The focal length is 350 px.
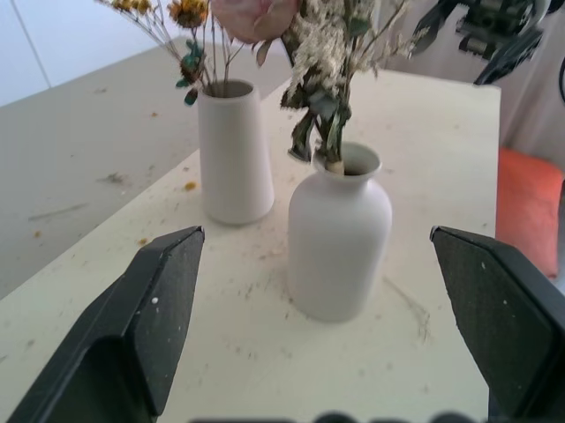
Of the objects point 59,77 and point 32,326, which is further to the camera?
point 59,77

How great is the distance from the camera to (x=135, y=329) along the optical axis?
60 millimetres

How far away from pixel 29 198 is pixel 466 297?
1.598 ft

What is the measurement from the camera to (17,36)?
0.59 meters

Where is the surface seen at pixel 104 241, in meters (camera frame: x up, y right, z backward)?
(-0.030, -0.189, -0.366)

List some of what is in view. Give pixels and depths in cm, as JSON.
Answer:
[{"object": "bottle vase", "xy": [340, 233], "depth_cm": 23.6}, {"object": "cylinder vase", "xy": [233, 150], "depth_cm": 32.4}]

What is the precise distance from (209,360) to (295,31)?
0.24 m

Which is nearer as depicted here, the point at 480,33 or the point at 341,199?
the point at 341,199

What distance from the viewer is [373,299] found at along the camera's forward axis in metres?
0.31

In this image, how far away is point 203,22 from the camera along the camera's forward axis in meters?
0.30

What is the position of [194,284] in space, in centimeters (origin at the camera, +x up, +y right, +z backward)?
(-2.0, -2.4, -9.6)

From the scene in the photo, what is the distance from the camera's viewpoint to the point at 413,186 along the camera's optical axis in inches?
17.55

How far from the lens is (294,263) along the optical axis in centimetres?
27.5

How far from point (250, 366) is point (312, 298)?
0.07 metres

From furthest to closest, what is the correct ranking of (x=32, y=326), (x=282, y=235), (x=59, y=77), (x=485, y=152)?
(x=59, y=77)
(x=485, y=152)
(x=282, y=235)
(x=32, y=326)

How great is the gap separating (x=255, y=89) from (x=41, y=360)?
0.28 meters

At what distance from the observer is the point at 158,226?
38.0 cm

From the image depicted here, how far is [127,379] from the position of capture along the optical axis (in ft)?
0.21
